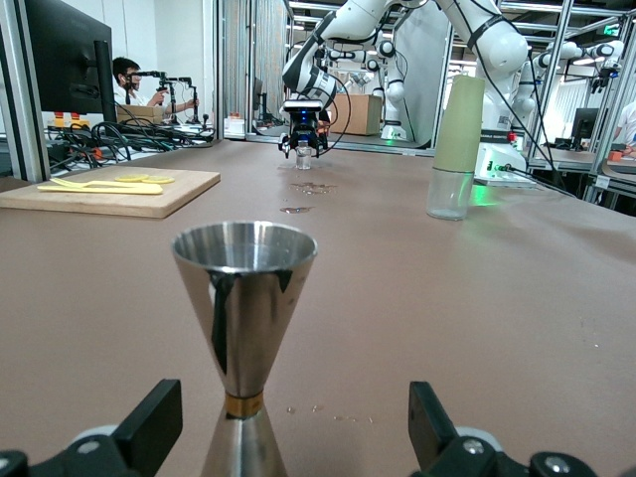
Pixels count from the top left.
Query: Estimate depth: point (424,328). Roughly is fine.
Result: 12 inches
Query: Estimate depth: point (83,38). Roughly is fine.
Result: 49 inches
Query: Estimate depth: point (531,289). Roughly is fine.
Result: 16 inches
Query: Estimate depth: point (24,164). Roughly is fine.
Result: 25 inches
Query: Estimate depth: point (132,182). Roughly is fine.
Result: 27 inches
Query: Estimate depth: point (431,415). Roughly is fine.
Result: 5 inches
